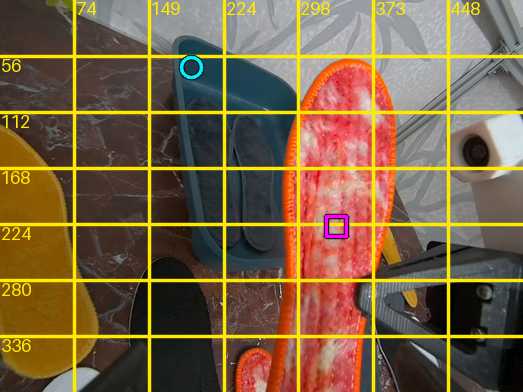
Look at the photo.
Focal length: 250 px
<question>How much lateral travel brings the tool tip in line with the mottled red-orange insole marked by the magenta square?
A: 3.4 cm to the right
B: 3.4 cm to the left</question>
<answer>A: 3.4 cm to the right</answer>
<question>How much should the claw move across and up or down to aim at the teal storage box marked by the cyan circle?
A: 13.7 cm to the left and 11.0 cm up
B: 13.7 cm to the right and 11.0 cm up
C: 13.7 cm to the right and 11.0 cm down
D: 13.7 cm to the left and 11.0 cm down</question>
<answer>A: 13.7 cm to the left and 11.0 cm up</answer>
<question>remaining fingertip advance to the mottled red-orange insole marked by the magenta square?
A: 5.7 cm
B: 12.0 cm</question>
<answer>A: 5.7 cm</answer>
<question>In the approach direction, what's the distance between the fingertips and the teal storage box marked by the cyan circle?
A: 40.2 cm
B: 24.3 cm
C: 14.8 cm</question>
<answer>A: 40.2 cm</answer>
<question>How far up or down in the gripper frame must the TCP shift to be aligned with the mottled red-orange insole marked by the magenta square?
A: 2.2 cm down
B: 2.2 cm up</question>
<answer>B: 2.2 cm up</answer>
